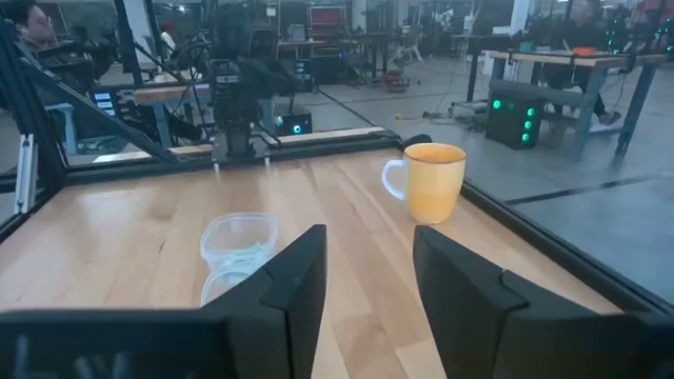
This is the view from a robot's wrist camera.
<question>In this picture, how far from the camera is the point at (333,214)? Answer in a sentence.</question>
<answer>It's about 56.1 cm away.</answer>
<question>Does the orange cup located at (436,181) or the point at (257,147) sit farther from the camera? Tell me briefly.</question>
<answer>The point at (257,147), by depth.</answer>
<question>Which one is deeper in the image, the point at (156,95) or the point at (617,150)? Answer in a sentence.</question>
<answer>The point at (617,150) is the farther one.</answer>
<question>the point at (577,43) or the point at (250,92) nearer to camera
Answer in a sentence.</question>
<answer>The point at (250,92) sits closer.</answer>
<question>distance from camera to the point at (92,183)? Answer in a sentence.</question>
<answer>It's about 70.7 cm away.</answer>
<question>Please compute the straight-line distance between the point at (250,92) and the orange cup located at (436,181). Tell me briefly.</question>
<answer>About 34.7 cm apart.</answer>
